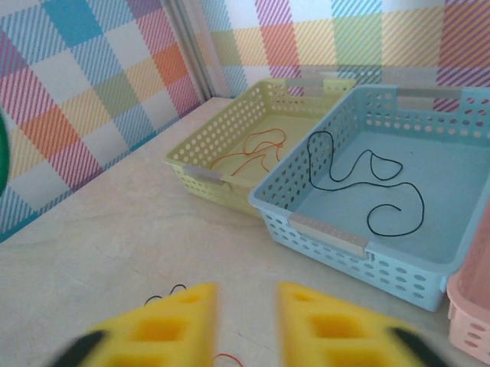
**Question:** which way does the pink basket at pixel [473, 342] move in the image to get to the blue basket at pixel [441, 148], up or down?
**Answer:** Up

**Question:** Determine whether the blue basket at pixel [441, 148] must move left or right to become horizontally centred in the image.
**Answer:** Left

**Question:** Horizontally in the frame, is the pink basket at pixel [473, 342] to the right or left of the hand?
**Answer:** Right

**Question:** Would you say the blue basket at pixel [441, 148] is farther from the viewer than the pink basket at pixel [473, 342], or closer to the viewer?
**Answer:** Farther

